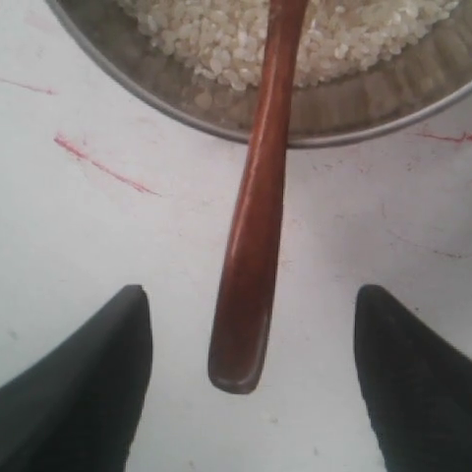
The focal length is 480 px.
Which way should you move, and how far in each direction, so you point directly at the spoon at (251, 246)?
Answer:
0.0 inches left and 0.9 inches up
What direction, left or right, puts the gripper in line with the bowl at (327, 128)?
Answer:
Right
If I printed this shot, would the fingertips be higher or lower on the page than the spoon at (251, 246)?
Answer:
Lower
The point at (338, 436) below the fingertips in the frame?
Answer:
Yes
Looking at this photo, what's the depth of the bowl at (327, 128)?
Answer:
5.3 inches
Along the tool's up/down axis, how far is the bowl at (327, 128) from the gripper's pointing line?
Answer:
1.9 inches up
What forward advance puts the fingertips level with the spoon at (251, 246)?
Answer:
0.5 inches
